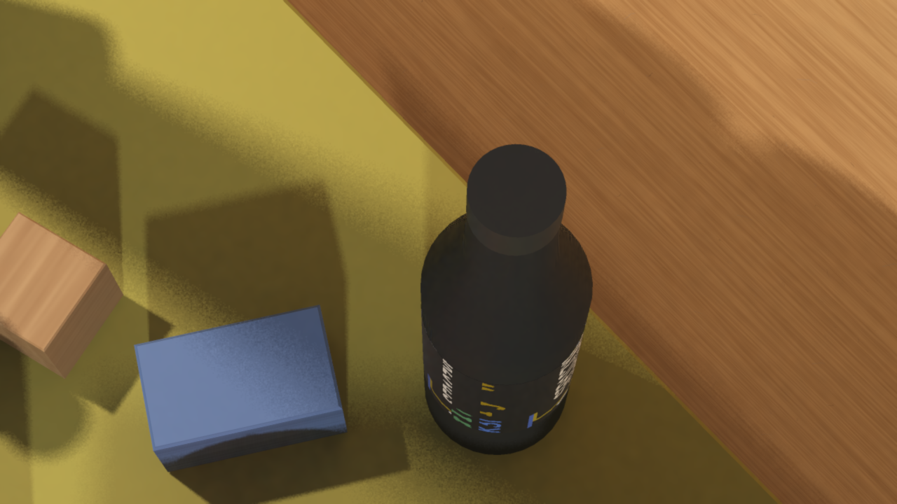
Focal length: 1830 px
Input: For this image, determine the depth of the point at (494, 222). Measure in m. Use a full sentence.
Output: By my estimate, the point at (494, 222) is 0.547 m from the camera.
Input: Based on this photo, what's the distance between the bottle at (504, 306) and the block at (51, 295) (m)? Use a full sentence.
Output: The bottle at (504, 306) and the block at (51, 295) sit about 0.223 m from each other.
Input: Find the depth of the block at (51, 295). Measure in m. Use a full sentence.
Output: The block at (51, 295) appears at a camera distance of 0.736 m.
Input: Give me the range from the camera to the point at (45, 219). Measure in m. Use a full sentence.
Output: Looking through the camera, the point at (45, 219) is about 0.792 m away.
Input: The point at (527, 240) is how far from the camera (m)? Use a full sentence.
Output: Looking through the camera, the point at (527, 240) is about 0.549 m away.
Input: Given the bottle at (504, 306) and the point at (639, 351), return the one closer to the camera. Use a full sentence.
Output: Of the bottle at (504, 306) and the point at (639, 351), the lower depth value goes to the bottle at (504, 306).
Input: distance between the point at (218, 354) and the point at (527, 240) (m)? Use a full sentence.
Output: In the real scene, the point at (218, 354) and the point at (527, 240) are separated by 0.218 m, point to point.
